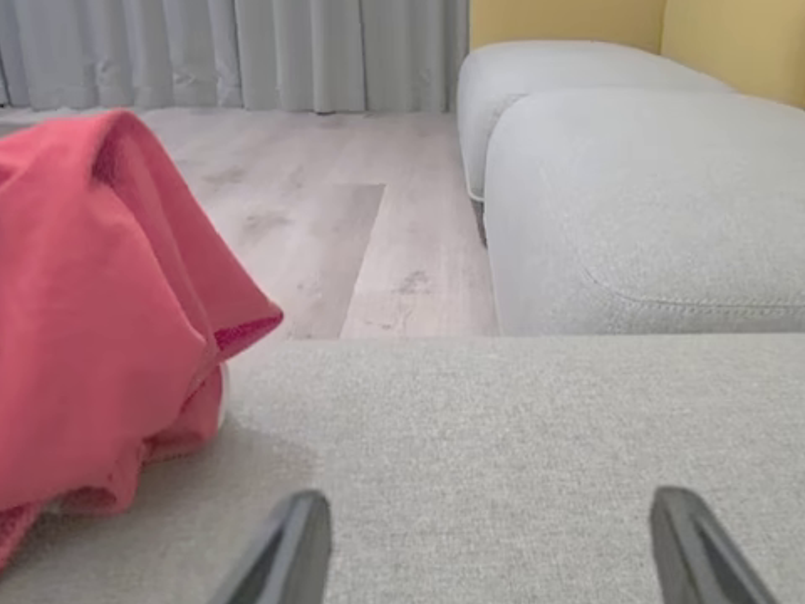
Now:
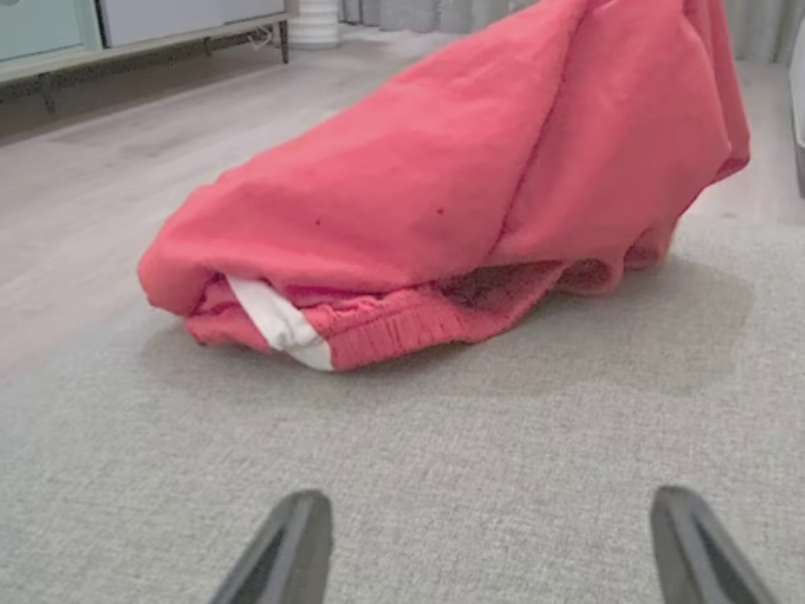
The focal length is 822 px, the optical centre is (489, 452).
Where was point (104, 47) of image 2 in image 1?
out of view
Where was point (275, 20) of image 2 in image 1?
out of view
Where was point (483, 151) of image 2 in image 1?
out of view
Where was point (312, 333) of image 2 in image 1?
out of view
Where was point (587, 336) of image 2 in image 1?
[85, 586]
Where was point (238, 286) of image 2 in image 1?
out of view
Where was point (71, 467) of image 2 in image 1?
out of view
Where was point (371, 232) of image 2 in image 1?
out of view
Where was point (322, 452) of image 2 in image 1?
out of view
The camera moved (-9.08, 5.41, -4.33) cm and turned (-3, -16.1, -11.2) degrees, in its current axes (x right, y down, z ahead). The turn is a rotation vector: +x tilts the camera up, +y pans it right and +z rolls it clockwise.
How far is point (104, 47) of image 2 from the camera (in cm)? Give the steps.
Same point in image 1: out of view, so can't triangulate
Depth by eye ~ 201.4 cm
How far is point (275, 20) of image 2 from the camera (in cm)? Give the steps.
Same point in image 1: out of view, so can't triangulate
Depth by eye ~ 271.6 cm
